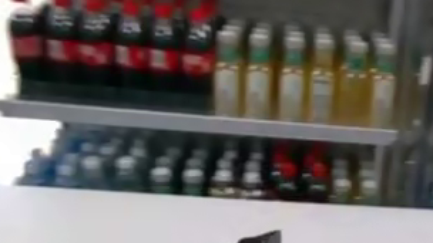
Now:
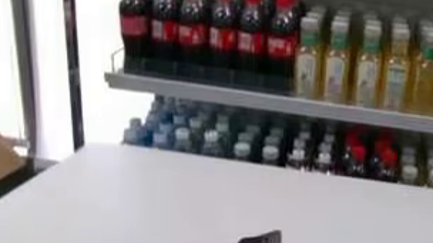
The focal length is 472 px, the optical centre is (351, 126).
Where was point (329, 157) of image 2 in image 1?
[257, 175]
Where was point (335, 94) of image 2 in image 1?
[259, 110]
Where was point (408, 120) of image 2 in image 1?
[337, 132]
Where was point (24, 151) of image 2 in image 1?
out of view
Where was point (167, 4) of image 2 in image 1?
[65, 22]
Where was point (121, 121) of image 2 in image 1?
[21, 153]
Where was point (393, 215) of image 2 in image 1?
[325, 240]
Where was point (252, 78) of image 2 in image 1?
[168, 98]
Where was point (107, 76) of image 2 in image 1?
out of view
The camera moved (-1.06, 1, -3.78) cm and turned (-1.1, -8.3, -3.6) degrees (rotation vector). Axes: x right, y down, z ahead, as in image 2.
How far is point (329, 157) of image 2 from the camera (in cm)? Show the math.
In image 1: (257, 175)
Lens distortion: small
With the camera's turn undone = (257, 175) rotated by (1.1, 8.3, 3.6) degrees = (324, 161)
Shift in x = 324 - 329 = -5 px, too small to triangulate
Estimated depth ≈ 119.8 cm
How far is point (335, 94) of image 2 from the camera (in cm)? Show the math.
In image 1: (259, 110)
Lens distortion: small
With the camera's turn undone = (259, 110) rotated by (1.1, 8.3, 3.6) degrees = (330, 98)
Shift in x = 330 - 335 = -5 px, too small to triangulate
Estimated depth ≈ 113.7 cm
